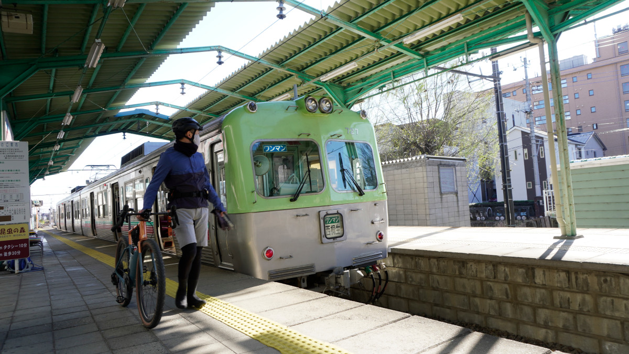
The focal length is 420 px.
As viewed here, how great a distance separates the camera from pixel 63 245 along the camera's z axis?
15.3m

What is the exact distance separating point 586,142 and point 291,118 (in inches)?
1450

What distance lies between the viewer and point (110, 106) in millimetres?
15594

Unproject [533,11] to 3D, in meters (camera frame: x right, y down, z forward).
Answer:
(3.41, -2.58, 6.59)

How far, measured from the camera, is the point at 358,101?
13289 mm

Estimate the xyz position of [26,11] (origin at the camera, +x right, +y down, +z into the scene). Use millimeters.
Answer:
(-5222, -2994, 7664)

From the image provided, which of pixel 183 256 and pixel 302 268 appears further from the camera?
pixel 302 268

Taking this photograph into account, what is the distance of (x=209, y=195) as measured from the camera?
3965mm

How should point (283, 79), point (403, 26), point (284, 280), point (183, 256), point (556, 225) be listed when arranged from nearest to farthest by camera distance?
point (183, 256) → point (284, 280) → point (403, 26) → point (283, 79) → point (556, 225)

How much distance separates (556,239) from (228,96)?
10.6m

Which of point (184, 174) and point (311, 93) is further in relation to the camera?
point (311, 93)

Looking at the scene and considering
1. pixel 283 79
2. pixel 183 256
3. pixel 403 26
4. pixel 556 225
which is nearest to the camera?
pixel 183 256

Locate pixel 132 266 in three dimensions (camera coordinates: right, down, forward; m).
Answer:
(-1.68, 0.82, 3.89)

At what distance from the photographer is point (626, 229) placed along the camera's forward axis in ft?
24.4

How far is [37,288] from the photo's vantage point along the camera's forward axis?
611cm

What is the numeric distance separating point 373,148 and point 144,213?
11.6ft

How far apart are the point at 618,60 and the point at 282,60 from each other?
1922 inches

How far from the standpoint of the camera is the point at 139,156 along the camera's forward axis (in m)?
10.8

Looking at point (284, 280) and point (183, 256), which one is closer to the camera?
point (183, 256)

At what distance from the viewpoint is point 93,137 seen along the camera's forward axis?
20.5 m

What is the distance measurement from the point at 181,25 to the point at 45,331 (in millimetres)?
7614

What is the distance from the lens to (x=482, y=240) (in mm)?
7344

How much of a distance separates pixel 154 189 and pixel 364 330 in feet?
6.97
